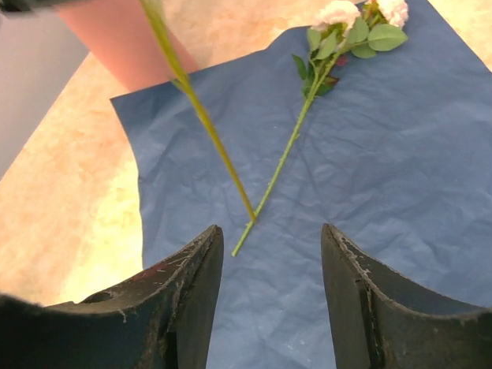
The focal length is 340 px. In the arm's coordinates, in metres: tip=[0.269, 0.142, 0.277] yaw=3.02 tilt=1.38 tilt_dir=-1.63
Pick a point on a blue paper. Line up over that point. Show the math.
Blue paper: pixel (426, 165)
Spot straight below the gripper: (349, 314)
Offset right in the picture ≈ 0.109 m
Offset up in the picture ≈ 0.162 m
Picture right, in the arm's axes = (cos(yaw), sin(yaw)) = (cos(3.02), sin(3.02)) = (-0.993, 0.121)
Picture up, in the arm's axes = (-sin(yaw), cos(yaw)) = (-0.121, -0.993)
Move = offset right × picture right + offset up × picture up = 0.109 × (-0.993, 0.121) + 0.162 × (-0.121, -0.993) = (-0.128, -0.148) m
Target = tip + move = (0.269, 0.142) + (-0.128, -0.148) = (0.141, -0.006) m
Distance to move = √((-0.128)² + (-0.148)²) = 0.196 m
Lined up before moving (within 0.02 m)? 0.196 ≥ 0.02, so no
